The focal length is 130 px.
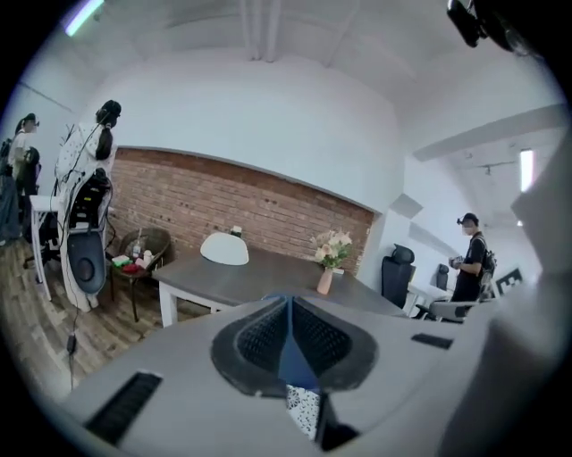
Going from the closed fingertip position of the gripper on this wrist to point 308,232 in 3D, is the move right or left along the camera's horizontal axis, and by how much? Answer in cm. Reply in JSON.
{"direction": "right", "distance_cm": 18.3}

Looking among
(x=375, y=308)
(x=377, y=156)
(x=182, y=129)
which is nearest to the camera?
(x=375, y=308)

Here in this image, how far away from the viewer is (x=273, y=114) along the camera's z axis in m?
1.00

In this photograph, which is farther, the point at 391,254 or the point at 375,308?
the point at 391,254

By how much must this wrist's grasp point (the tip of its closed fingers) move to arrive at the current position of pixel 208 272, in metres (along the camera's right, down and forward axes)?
(-0.385, 0.152, 0.455)

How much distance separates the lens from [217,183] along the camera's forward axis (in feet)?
3.64

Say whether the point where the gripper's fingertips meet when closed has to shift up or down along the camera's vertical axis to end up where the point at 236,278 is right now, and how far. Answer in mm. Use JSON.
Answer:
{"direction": "down", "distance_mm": 186}

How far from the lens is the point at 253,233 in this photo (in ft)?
3.96

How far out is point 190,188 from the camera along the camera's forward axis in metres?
1.08

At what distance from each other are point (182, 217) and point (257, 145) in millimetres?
970

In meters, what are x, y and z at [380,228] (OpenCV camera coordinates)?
(0.945, -0.002, 1.241)

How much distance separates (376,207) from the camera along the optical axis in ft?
4.00

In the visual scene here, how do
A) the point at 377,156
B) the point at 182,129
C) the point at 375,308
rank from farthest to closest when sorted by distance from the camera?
the point at 377,156 → the point at 182,129 → the point at 375,308

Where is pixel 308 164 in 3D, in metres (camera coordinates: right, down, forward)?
(0.173, -0.561, 1.097)

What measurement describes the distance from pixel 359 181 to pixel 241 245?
119.0 centimetres

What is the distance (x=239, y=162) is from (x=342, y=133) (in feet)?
3.29

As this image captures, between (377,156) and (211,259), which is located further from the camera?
(377,156)

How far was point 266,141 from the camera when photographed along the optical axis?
1028 mm

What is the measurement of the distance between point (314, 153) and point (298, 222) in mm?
650

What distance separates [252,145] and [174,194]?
88.3 cm

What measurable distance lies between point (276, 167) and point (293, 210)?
1.339 feet

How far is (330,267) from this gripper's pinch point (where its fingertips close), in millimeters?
553

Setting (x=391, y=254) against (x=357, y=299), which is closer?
(x=357, y=299)

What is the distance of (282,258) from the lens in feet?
3.75

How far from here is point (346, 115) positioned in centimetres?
107.1

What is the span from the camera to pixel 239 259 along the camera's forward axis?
2.589 feet

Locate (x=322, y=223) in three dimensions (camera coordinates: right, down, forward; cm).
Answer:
(32.4, -5.4, 128.6)
